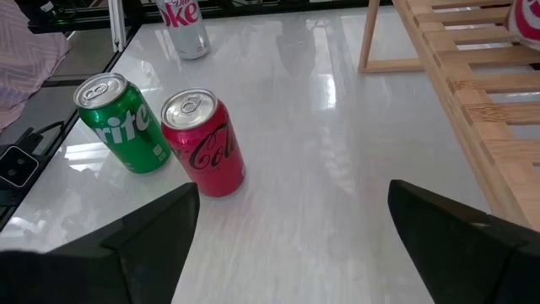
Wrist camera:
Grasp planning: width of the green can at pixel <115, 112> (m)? Probably around 0.065 m.
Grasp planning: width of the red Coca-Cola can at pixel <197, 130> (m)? Probably around 0.060 m.
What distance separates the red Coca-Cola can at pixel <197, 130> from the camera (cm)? Approximately 24.2 cm.
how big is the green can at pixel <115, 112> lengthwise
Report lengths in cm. 12.9 cm end to end.
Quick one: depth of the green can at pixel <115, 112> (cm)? The green can at pixel <115, 112> sits about 28.0 cm away.
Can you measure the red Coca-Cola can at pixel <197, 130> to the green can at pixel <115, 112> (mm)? Looks like 105 mm.
